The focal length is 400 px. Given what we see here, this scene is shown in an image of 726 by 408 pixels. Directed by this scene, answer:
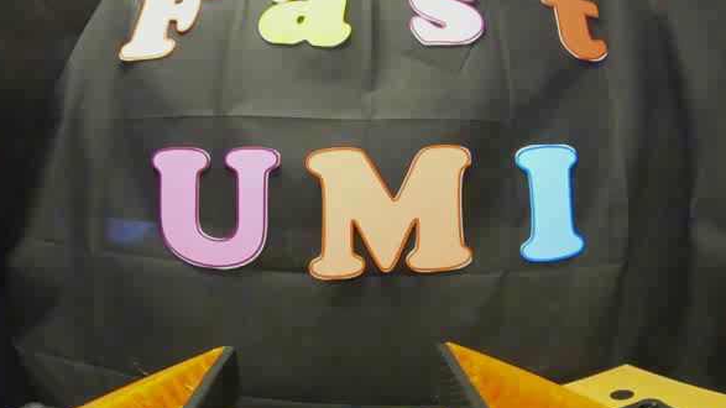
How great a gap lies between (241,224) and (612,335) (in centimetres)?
87.7

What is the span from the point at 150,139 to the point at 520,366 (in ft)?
3.313

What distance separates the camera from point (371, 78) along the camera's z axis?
2.652 feet

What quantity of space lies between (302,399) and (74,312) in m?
0.561

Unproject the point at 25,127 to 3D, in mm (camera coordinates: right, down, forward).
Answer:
(-787, -175, 646)

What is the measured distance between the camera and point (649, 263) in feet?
2.327

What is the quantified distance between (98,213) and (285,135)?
19.17 inches

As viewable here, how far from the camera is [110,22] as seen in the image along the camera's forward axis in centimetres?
80.2

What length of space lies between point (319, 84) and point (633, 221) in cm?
79.5

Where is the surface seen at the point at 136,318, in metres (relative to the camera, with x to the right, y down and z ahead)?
(-0.490, 0.303, 0.731)

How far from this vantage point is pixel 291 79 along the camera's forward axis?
31.92 inches

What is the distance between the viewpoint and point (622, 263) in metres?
0.742

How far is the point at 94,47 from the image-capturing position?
31.02 inches

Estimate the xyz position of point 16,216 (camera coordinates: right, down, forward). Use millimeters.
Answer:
(-822, 67, 667)

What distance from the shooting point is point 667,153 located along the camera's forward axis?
0.710 m

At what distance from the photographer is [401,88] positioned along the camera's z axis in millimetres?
801

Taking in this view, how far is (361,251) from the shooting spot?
0.772 meters

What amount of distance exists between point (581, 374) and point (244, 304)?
78.8 centimetres
